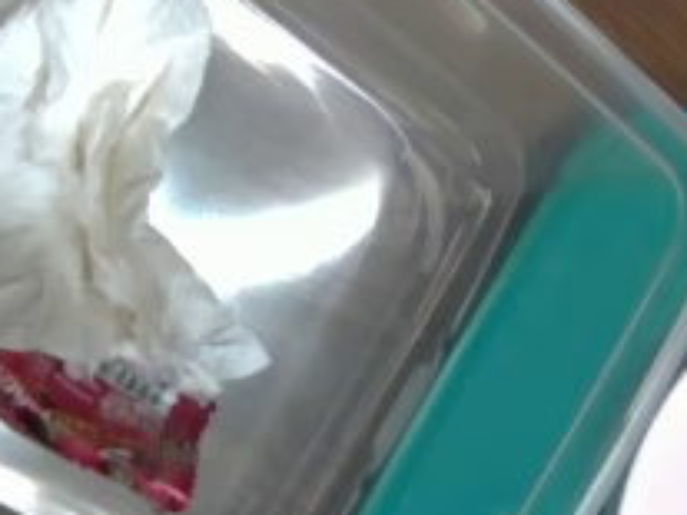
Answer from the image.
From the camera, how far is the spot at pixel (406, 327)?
About 34.4 cm.

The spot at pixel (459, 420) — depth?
34.2 cm from the camera.

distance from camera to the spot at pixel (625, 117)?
About 25.9 cm from the camera.

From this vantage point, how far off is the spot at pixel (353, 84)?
It's about 33.0 cm away.

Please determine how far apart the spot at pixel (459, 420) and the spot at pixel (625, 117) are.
Best guess: 12.2 cm.

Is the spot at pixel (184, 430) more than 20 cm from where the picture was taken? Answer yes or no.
Yes

